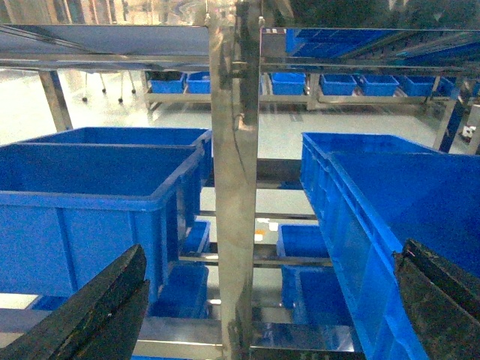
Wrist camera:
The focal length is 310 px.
Operator: Which direction and how far sideways to align the fingertips with the blue tray @ (x=79, y=208)?
Robot: left by 223 mm
Operator: Estimate how much forward motion is left before the fingertips draw level with the blue tray @ (x=79, y=208).
Robot: 249 mm
